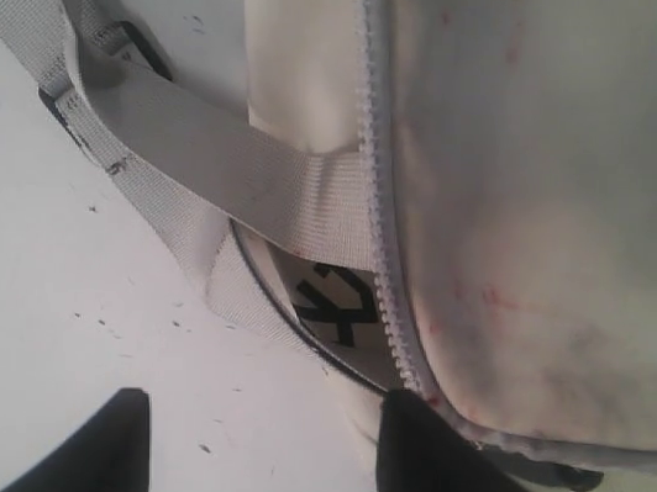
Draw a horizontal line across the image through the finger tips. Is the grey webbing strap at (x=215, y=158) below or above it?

above

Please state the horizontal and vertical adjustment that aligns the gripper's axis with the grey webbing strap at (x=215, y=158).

1.9 centimeters left; 2.9 centimeters up

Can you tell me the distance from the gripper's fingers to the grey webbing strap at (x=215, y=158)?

approximately 13.2 centimeters

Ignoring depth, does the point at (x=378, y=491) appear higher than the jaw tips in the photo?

no

